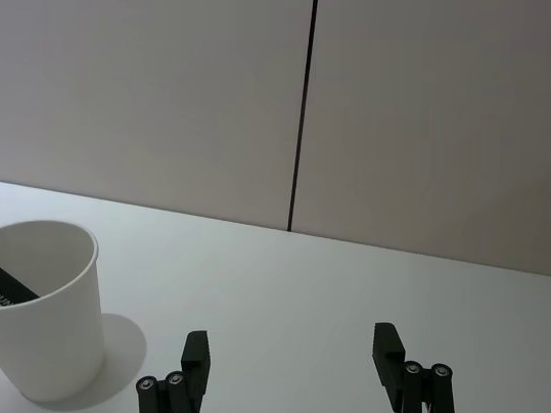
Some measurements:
- What's the camera depth reading for point column 187, row 134, in m? Answer in JSON.
- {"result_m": 0.452}
- For this image, is the white paper cup at column 34, row 308 less than 0.1 meters away from the camera? Answer in JSON.
- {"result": false}
- Estimate the distance that separates the white paper cup at column 34, row 308 and point column 348, row 215. Give it in m. Answer in JSON.
- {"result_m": 0.327}
- What's the distance from my viewpoint to point column 221, row 101, in m? Answer in JSON.
- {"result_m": 0.424}
- what is distance of point column 23, row 109 to the camera
Give it in m. Answer in JSON.
- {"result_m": 0.476}
- Compared with point column 296, row 361, is point column 230, row 220 farther from the camera? Answer in JSON.
- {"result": true}
